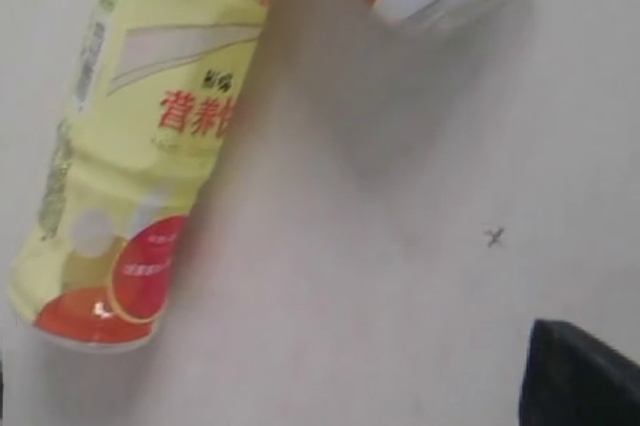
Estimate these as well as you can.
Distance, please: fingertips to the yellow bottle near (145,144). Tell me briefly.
The distance separating the yellow bottle near (145,144) from the fingertips is 0.143 metres.

